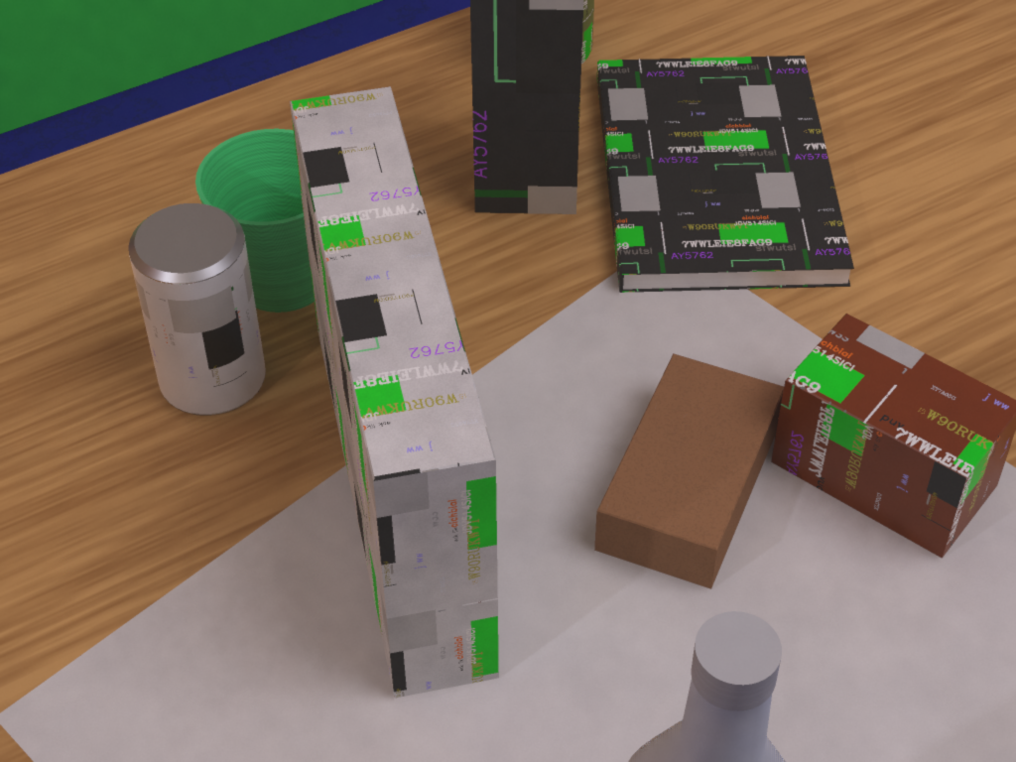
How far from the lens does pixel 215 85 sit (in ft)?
8.31

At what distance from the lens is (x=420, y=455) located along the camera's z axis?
0.81 m

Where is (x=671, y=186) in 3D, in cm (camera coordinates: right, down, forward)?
(11.0, -13.2, 118.5)

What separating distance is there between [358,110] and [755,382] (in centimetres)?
28.2

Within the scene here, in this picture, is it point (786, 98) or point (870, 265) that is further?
point (786, 98)

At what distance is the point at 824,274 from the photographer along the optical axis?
1.14m

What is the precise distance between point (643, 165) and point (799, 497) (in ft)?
0.94

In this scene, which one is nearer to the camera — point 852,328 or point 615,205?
point 852,328

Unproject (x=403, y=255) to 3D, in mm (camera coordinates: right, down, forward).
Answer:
(-54, -64, 896)

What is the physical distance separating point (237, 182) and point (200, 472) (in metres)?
0.20

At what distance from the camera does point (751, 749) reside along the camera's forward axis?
631mm

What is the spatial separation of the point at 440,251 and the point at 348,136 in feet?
0.72

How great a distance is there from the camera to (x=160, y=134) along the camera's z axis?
124.9cm

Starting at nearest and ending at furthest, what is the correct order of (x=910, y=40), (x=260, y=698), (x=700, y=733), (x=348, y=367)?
(x=700, y=733)
(x=348, y=367)
(x=260, y=698)
(x=910, y=40)

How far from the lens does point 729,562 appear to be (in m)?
1.00

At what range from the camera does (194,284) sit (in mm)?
985

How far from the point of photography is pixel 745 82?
125.8cm
